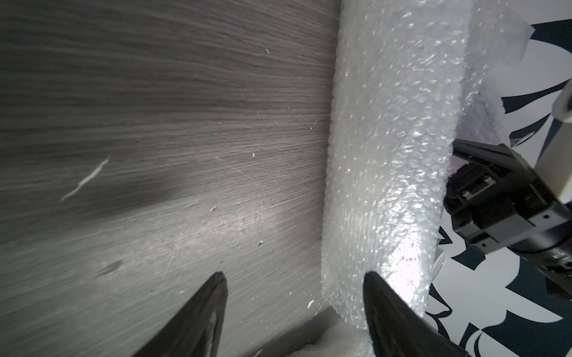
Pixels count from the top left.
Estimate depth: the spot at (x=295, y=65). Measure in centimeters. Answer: 13.7
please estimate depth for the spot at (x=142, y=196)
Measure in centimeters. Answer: 10.4
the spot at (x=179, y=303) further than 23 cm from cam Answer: Nope
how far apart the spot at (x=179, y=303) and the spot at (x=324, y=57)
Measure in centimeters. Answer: 19.1
